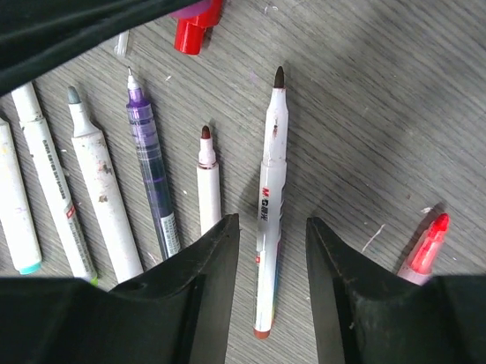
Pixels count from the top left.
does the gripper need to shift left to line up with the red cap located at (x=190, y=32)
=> Yes
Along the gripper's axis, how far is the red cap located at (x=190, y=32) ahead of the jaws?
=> 0.029 m
